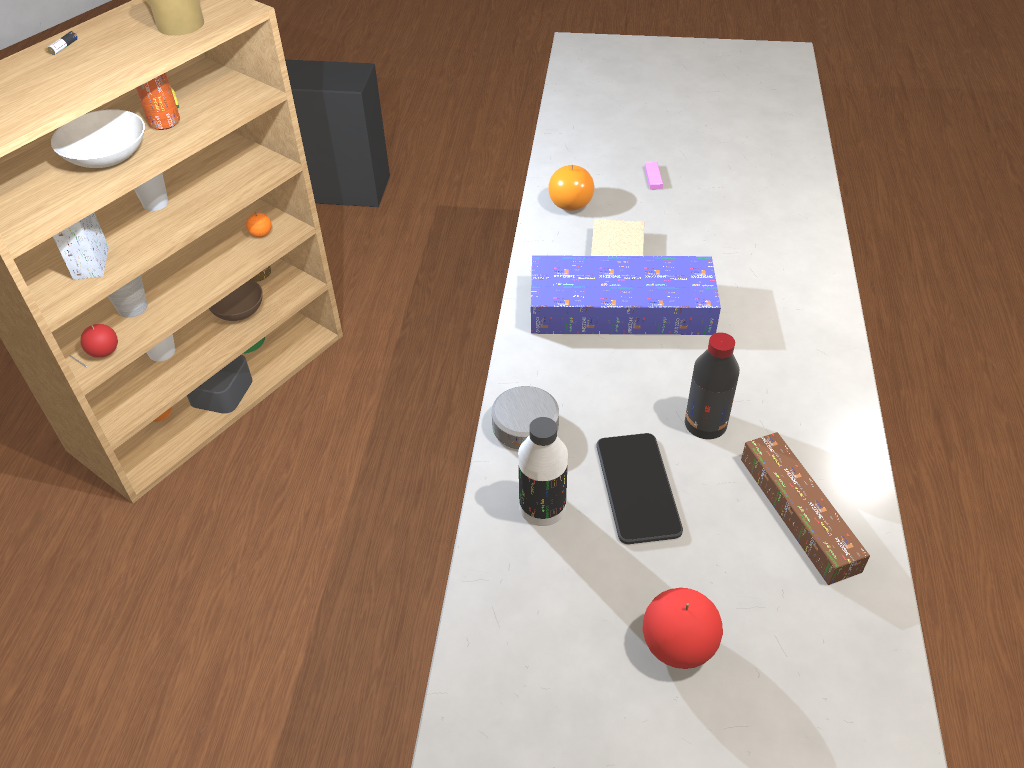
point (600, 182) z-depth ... 157 cm.
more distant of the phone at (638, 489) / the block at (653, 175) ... The block.
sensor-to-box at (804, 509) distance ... 107 cm.
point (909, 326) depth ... 260 cm.
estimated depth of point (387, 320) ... 265 cm.
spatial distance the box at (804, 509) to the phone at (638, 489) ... 19 cm.
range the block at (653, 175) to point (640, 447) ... 58 cm.
